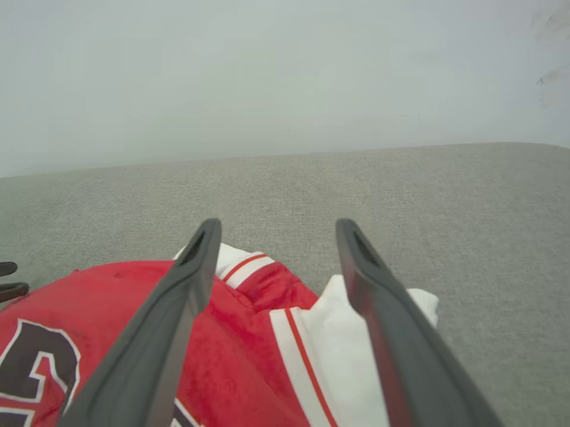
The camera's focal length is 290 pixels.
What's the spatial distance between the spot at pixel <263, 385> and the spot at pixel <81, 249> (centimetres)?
approx 24.5 centimetres

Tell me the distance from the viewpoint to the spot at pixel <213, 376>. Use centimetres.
Maybe 16.3 centimetres.

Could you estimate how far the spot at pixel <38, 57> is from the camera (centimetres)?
It's roughly 48.9 centimetres from the lens.

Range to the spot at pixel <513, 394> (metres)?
Around 0.167 metres.

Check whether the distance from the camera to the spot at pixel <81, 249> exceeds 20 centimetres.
Yes.

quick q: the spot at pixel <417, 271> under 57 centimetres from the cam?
Yes.

